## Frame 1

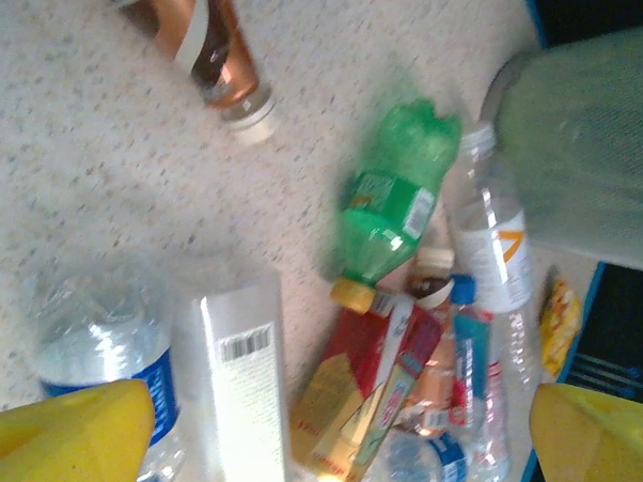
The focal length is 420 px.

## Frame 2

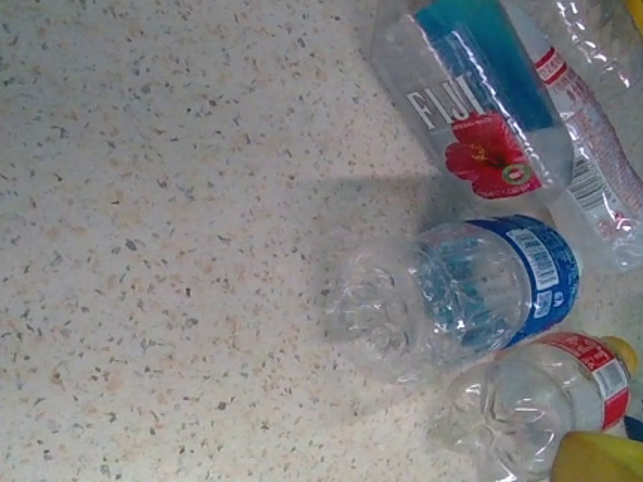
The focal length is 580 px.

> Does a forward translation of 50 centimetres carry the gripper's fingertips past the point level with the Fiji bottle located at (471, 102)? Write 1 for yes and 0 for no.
1
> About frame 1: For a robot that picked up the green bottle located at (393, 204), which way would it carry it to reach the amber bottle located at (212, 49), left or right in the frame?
left
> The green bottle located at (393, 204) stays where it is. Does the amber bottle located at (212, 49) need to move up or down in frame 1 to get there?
down
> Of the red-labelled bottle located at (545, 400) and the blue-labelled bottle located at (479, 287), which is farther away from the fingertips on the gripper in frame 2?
the red-labelled bottle
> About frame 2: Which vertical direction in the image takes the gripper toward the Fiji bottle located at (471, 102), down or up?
up
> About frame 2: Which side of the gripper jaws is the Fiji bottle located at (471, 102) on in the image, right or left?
right
